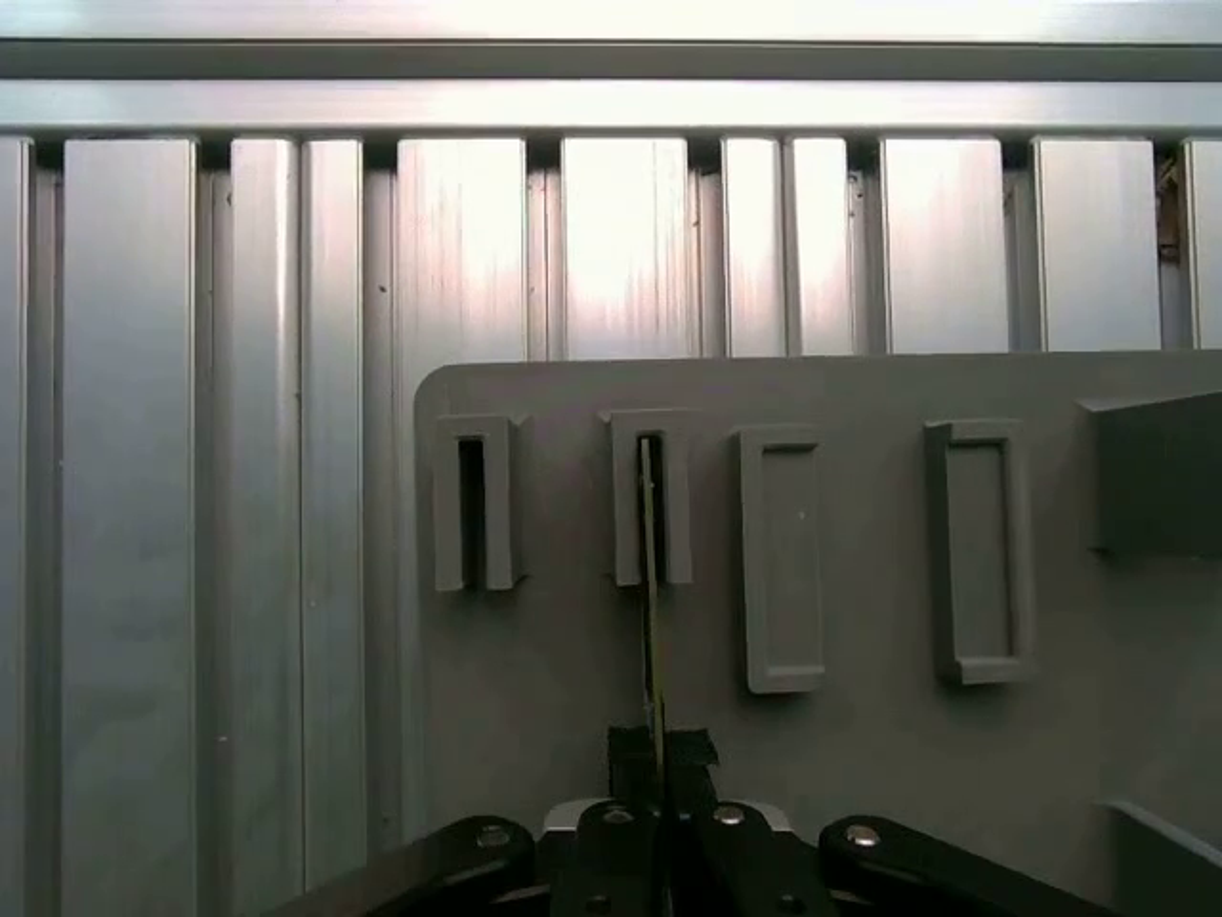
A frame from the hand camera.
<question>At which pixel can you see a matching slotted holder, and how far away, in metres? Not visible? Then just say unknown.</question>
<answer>(472,505), 0.162m</answer>
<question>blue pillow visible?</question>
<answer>no</answer>
